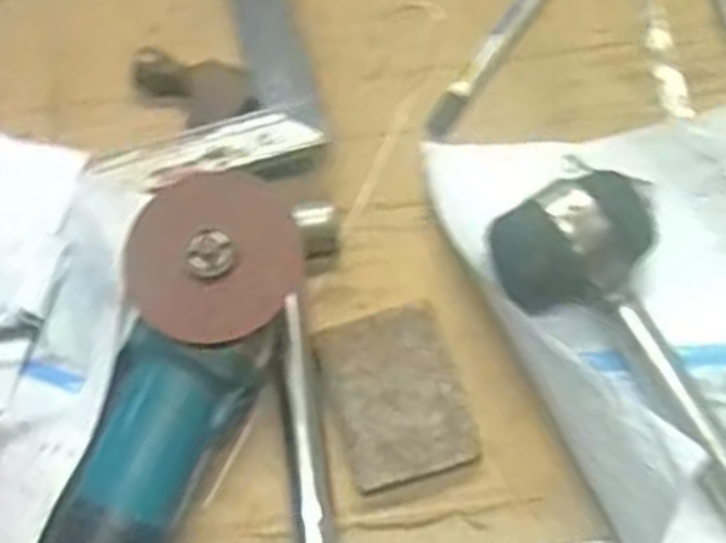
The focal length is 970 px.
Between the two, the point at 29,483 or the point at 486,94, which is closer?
the point at 29,483

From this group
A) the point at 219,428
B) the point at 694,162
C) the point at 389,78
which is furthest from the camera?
the point at 389,78

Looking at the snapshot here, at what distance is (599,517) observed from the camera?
0.549 metres

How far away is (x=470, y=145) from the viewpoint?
2.042ft

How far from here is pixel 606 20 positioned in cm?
66.2

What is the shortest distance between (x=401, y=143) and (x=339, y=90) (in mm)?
54

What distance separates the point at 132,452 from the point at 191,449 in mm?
32

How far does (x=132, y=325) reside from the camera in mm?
538

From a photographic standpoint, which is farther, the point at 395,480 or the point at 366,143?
the point at 366,143

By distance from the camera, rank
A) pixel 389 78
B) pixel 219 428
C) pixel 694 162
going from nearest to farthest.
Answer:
pixel 219 428 → pixel 694 162 → pixel 389 78

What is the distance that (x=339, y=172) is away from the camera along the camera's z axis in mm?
621

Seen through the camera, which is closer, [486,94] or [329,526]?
[329,526]

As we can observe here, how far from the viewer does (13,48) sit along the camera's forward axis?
0.666 meters

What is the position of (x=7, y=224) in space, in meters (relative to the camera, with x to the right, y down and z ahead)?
(-0.222, -0.029, 0.603)

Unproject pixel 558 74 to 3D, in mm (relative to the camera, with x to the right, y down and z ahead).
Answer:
(130, -131, 646)

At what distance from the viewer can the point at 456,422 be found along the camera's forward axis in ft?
1.817

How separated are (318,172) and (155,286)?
0.142 m

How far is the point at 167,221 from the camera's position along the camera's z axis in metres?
0.534

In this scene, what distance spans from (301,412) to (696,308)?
242 millimetres

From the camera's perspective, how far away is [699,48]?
655mm

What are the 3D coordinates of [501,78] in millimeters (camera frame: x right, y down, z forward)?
(91, -128, 644)

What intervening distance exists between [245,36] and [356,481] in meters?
0.306

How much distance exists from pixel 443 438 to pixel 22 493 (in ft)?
0.772
